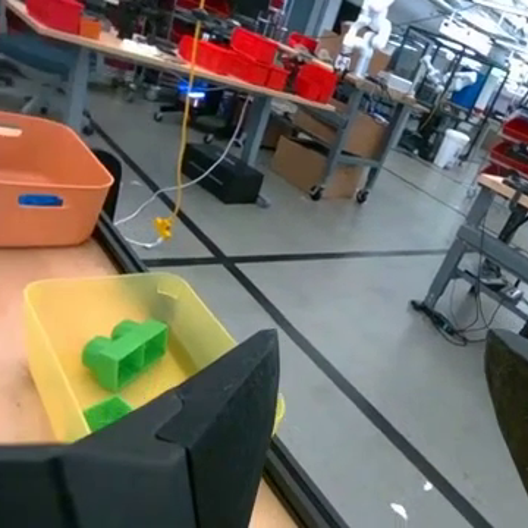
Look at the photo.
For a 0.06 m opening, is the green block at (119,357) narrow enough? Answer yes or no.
Yes.
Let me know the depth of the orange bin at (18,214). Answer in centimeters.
45.0
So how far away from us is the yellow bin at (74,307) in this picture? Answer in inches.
14.5
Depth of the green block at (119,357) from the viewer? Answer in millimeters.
355
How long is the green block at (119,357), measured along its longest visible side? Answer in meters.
0.065
